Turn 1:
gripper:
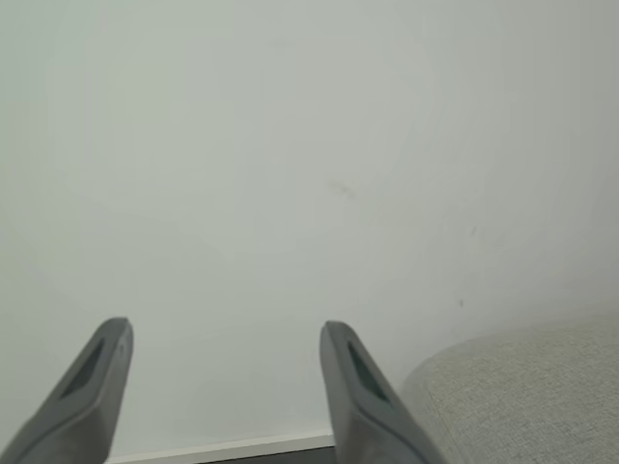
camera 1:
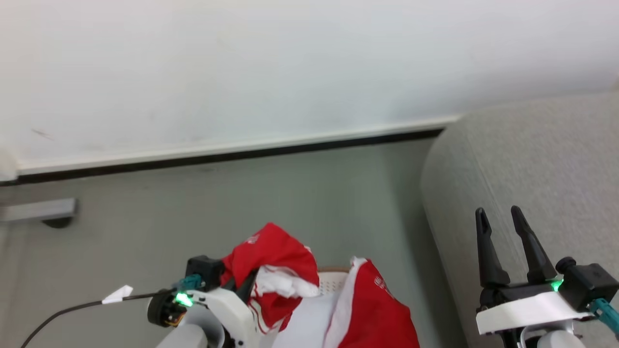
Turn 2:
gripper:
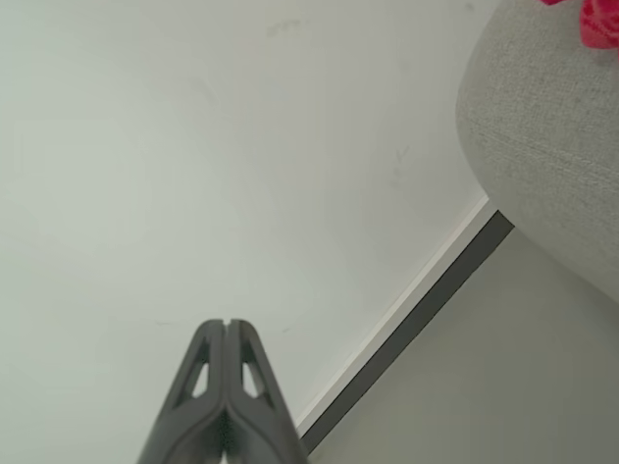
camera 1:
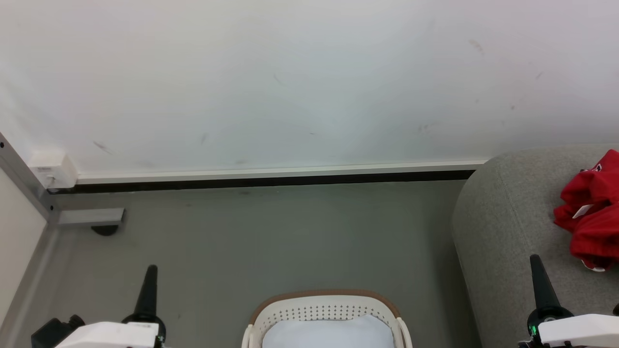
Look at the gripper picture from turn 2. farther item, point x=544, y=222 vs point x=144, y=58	Point x=144, y=58.
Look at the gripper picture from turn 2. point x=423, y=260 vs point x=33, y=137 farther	Point x=423, y=260.
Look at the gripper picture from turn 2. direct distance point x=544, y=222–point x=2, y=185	593 mm.
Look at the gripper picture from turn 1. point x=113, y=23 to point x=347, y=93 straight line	278 mm.
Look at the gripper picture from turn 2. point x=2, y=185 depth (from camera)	573 mm.
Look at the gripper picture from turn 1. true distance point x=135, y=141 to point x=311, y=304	314 mm.
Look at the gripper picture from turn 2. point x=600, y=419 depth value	523 mm.
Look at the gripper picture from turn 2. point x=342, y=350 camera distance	790 mm.
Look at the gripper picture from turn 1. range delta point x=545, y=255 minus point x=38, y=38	139 mm.
